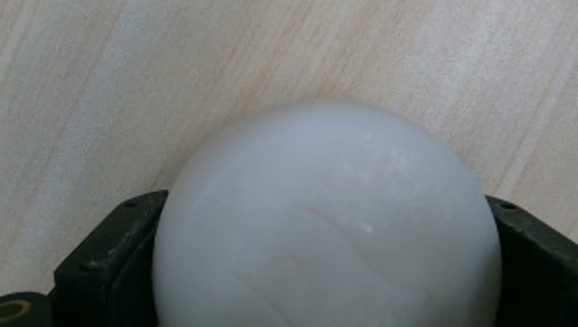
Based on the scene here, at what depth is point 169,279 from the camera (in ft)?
0.234

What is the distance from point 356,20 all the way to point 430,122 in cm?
3.1

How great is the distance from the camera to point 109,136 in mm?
102

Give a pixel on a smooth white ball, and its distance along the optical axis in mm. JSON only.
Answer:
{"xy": [329, 266], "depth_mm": 68}

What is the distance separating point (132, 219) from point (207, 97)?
0.126 ft

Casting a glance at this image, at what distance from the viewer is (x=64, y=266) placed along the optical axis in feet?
0.211

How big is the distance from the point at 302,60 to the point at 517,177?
6.3cm

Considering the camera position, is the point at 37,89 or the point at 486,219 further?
the point at 37,89

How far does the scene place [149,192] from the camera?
0.338 feet

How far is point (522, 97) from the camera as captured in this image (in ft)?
0.358

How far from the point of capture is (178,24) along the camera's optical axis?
0.332 feet

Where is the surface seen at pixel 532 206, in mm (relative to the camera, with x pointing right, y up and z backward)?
(64, -11, -111)

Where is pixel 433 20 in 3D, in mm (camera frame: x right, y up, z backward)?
(35, 35, -106)

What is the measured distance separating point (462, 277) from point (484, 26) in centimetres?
6.7

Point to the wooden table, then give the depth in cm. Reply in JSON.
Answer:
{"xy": [12, 76], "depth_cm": 9.9}

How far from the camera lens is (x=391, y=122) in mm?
75

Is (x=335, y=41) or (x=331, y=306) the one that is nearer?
(x=331, y=306)

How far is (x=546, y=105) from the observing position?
0.110m
